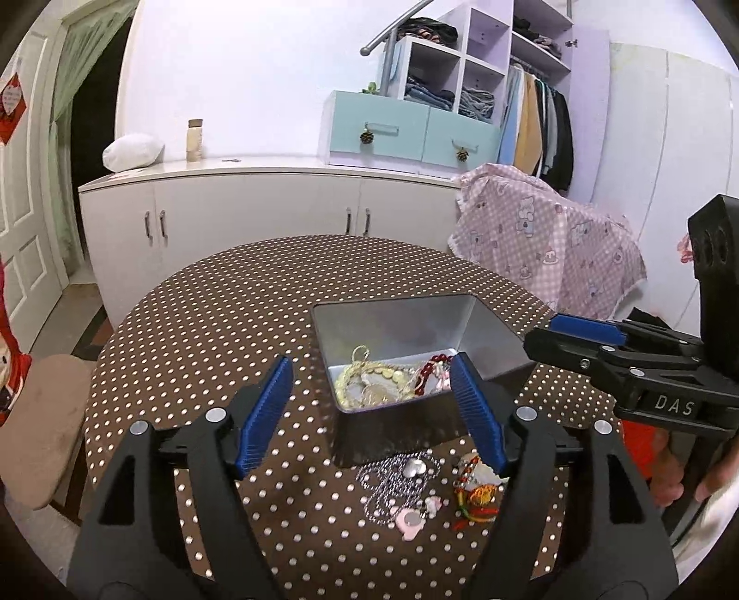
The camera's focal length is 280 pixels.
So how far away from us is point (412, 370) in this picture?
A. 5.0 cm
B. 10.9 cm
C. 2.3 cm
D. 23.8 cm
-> D
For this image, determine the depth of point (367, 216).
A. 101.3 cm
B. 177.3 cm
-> A
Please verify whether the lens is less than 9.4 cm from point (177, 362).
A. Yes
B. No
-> B
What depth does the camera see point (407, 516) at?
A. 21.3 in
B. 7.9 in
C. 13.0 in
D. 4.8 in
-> D
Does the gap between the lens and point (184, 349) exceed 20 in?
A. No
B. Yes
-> A
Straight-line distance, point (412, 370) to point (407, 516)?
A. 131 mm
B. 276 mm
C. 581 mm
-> A
